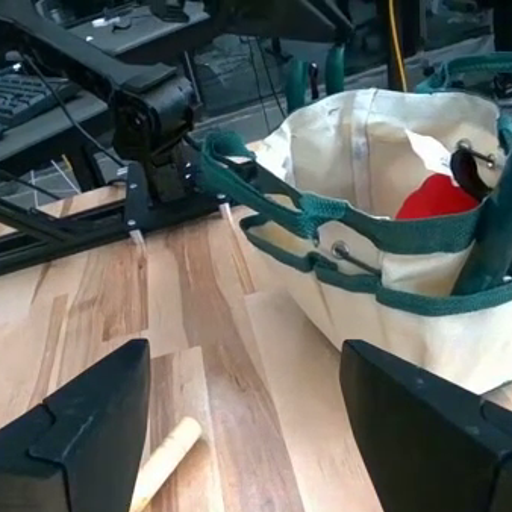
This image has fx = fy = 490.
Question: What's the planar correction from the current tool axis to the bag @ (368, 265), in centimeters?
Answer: 7.1 cm right, then 2.9 cm down

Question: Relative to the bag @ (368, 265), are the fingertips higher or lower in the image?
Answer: lower

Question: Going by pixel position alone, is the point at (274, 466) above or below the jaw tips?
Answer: below

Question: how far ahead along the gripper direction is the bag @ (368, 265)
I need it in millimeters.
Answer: approx. 140 mm

